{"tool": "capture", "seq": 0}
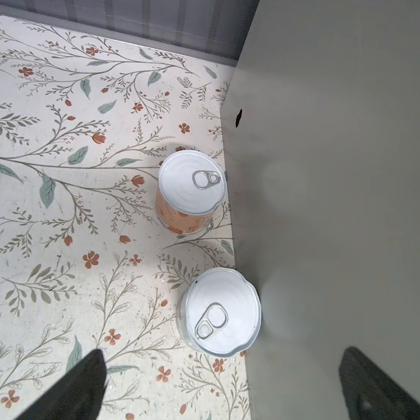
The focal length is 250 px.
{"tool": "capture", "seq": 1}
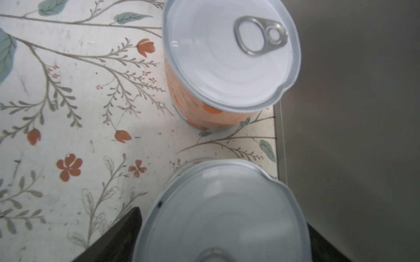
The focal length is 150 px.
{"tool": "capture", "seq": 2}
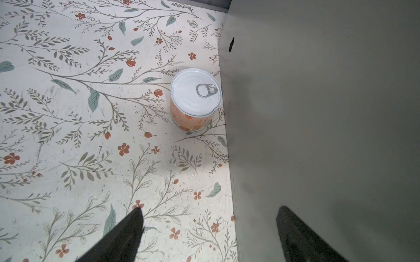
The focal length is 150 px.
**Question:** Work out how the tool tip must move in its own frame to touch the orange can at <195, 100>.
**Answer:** Looks like 1.8 cm to the left, 3.1 cm up and 14.4 cm forward.

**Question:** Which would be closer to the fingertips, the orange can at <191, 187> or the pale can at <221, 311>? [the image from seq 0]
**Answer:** It's the pale can.

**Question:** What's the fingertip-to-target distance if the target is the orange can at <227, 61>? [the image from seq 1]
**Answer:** roughly 8.7 cm

